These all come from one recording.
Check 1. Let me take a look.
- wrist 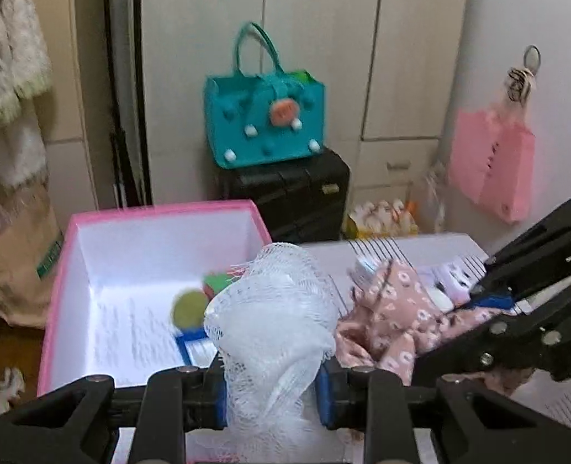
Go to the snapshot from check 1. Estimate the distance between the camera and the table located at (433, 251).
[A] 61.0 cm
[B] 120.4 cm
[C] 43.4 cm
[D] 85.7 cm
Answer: [A] 61.0 cm
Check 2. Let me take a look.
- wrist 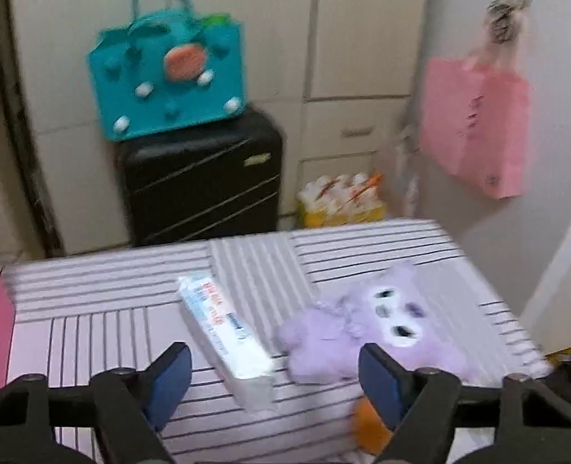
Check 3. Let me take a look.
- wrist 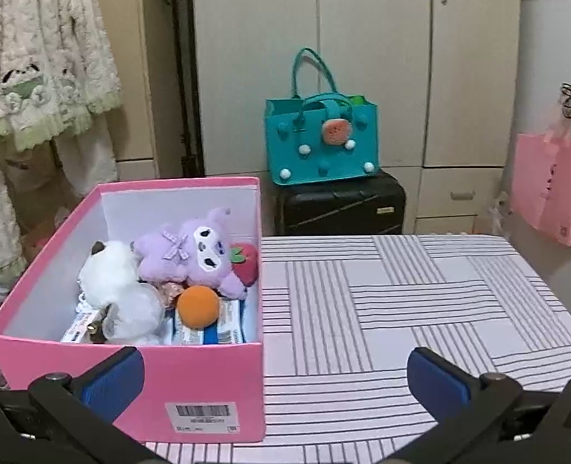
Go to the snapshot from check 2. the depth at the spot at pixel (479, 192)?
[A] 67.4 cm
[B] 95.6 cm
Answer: [B] 95.6 cm
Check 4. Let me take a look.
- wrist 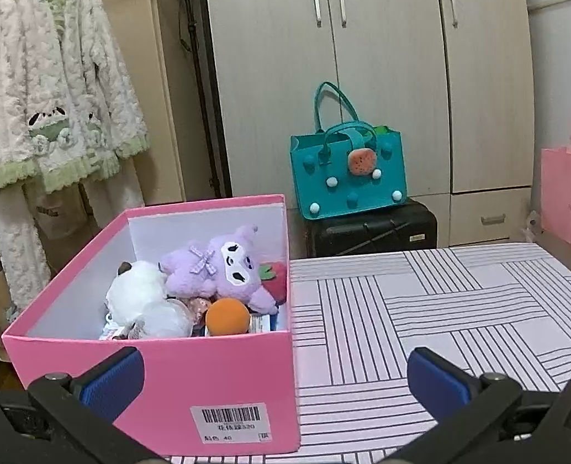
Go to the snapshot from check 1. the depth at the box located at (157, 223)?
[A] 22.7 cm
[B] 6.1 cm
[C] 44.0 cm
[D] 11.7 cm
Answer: [C] 44.0 cm
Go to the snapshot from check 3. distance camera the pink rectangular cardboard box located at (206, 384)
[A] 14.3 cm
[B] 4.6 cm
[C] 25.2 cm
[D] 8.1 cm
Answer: [C] 25.2 cm
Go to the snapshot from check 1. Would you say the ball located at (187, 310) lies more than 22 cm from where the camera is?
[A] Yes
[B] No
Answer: [A] Yes
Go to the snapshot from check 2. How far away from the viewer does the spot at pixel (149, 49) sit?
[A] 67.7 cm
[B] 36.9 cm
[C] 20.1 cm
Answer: [A] 67.7 cm
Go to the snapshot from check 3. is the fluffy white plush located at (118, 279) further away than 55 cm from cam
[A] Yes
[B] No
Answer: [B] No
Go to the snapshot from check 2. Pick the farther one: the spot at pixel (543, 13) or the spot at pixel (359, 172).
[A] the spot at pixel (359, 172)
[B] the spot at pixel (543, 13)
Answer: [A] the spot at pixel (359, 172)
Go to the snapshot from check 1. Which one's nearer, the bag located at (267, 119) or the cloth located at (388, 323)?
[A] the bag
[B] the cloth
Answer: [B] the cloth
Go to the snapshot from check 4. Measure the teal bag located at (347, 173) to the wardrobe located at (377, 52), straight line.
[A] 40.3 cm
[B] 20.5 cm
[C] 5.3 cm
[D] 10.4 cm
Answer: [A] 40.3 cm
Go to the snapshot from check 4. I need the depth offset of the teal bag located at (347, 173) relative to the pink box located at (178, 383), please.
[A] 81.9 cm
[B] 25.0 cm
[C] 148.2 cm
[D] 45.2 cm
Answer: [A] 81.9 cm
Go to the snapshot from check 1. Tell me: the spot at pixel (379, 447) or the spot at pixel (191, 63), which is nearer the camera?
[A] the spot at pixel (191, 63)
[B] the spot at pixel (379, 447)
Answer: [B] the spot at pixel (379, 447)
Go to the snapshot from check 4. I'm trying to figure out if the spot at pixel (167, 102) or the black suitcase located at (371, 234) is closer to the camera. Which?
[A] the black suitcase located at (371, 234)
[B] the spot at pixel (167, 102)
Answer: [A] the black suitcase located at (371, 234)
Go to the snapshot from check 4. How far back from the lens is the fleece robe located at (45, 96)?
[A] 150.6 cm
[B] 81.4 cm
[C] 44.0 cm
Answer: [B] 81.4 cm
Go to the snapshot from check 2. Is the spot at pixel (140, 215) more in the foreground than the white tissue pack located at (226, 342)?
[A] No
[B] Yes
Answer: [A] No
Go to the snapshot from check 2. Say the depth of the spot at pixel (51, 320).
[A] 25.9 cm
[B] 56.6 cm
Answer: [A] 25.9 cm
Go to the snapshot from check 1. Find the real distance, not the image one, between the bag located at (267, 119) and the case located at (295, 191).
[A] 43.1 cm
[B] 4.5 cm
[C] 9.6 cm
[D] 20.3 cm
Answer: [D] 20.3 cm
